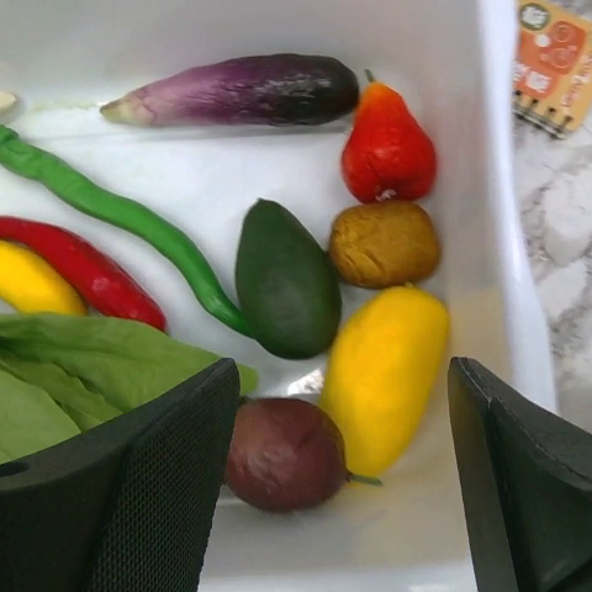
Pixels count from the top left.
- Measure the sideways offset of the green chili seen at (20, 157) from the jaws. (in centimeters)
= 21.6 left
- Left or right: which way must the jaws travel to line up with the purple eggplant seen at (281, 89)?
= left
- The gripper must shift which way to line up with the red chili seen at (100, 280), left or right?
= left
